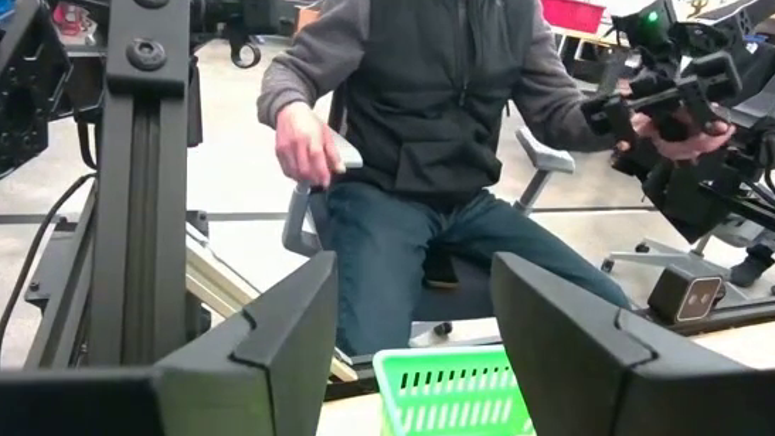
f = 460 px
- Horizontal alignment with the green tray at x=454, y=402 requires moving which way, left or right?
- right
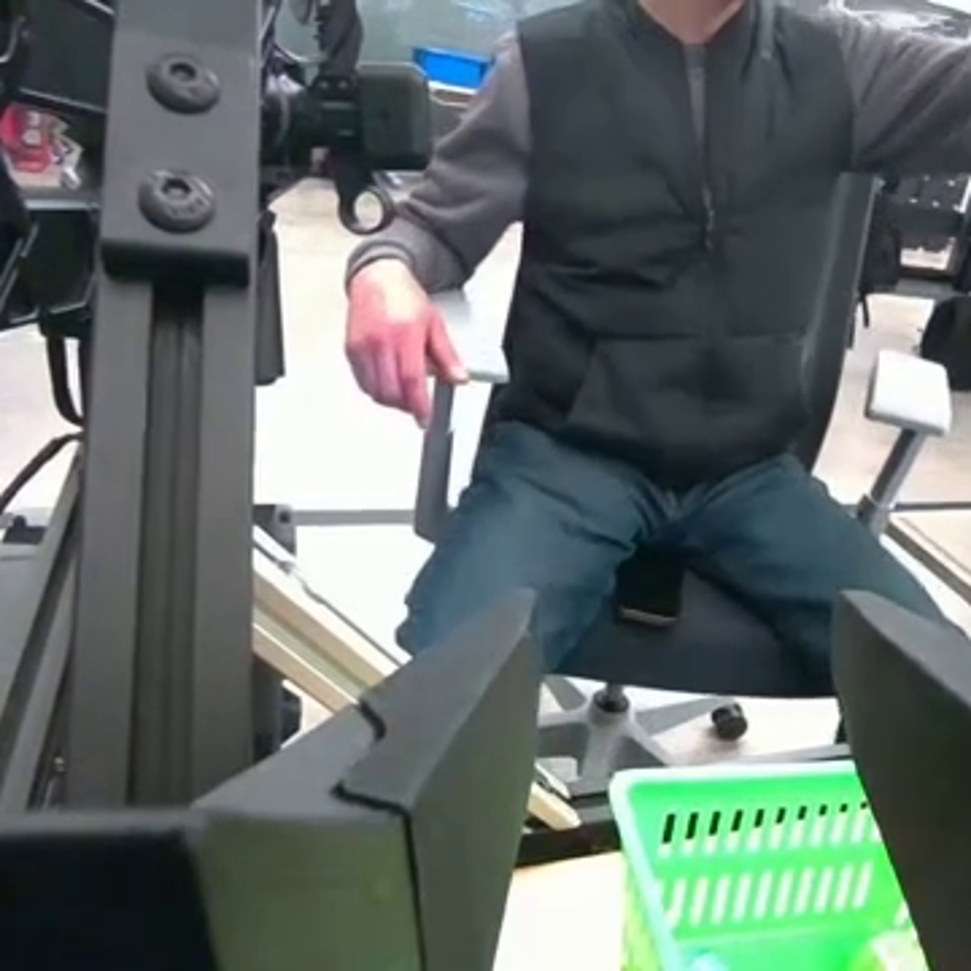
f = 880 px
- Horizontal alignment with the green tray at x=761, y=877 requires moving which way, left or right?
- right
